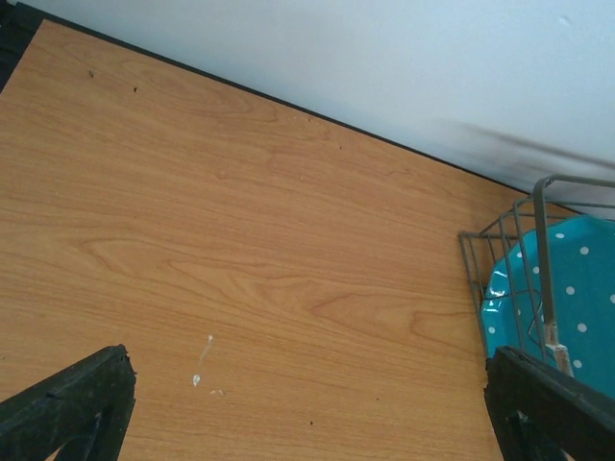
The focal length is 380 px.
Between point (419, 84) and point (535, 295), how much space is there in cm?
23.4

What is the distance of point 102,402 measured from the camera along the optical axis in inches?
3.19

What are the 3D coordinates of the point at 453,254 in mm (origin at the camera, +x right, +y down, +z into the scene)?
(168, 27, 424)

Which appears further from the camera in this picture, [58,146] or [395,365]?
[395,365]

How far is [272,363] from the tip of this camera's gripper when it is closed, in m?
0.248

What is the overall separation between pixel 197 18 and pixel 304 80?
4.55 inches

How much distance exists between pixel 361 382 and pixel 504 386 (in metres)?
0.283

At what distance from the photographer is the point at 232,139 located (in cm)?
37.9

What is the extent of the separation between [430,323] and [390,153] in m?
0.195

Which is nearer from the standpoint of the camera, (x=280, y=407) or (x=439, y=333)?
(x=280, y=407)

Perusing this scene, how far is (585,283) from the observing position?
0.321 m

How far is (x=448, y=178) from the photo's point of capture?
0.453 metres

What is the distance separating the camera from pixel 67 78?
1.129ft

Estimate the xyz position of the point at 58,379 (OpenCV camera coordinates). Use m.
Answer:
(-0.048, 0.029, 0.073)

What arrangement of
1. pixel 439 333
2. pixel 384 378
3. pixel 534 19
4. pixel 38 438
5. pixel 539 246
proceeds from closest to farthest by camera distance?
1. pixel 38 438
2. pixel 534 19
3. pixel 539 246
4. pixel 384 378
5. pixel 439 333

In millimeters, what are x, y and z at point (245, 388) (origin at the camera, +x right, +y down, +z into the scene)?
(-49, 132, 315)

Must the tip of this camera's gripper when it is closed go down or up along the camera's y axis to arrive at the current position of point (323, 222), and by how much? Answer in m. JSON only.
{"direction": "up", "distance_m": 0.044}

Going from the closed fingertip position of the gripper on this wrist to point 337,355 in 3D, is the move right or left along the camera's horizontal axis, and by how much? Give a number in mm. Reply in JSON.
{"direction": "right", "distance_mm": 30}

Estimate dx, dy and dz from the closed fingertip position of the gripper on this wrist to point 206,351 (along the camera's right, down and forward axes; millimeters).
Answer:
(-84, 66, 219)

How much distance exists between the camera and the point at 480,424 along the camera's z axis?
37.3cm

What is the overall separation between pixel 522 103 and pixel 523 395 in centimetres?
36.5

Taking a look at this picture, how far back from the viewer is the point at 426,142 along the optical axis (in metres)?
0.449

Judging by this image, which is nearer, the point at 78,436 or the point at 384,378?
the point at 78,436

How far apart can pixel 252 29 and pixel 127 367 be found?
33.0 centimetres

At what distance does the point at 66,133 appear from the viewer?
1.080 ft

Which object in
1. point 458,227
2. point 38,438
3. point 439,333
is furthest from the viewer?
point 458,227

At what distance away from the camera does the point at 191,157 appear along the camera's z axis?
0.360 meters
